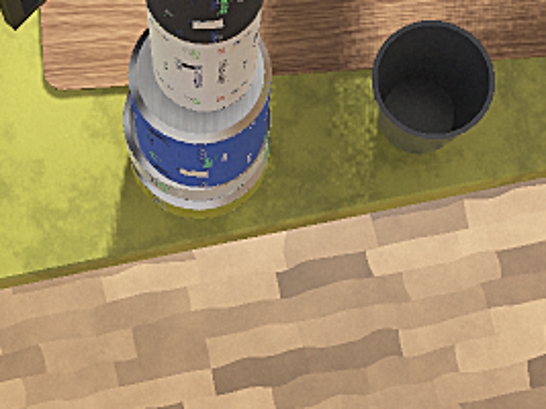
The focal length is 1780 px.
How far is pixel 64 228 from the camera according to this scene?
3.527 ft

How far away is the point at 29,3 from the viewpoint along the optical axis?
3.183 feet

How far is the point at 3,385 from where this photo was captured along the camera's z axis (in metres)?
1.915

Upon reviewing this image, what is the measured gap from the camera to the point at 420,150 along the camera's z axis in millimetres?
1072

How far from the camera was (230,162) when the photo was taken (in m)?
0.964

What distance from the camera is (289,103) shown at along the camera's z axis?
1097 millimetres
